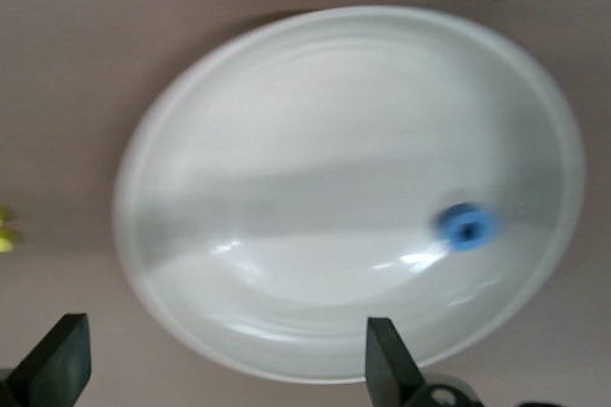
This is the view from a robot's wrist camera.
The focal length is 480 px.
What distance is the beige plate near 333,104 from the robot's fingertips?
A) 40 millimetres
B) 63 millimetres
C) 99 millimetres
C)
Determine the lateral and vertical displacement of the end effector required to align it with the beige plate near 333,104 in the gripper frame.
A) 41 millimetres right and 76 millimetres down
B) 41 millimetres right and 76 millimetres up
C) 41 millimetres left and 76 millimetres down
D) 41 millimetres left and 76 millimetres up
B)
